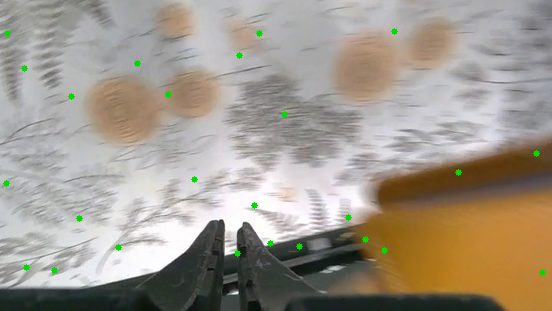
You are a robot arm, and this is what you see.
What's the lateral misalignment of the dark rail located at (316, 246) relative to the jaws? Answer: Right by 6 cm.
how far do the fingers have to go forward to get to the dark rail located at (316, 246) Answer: About 6 cm.
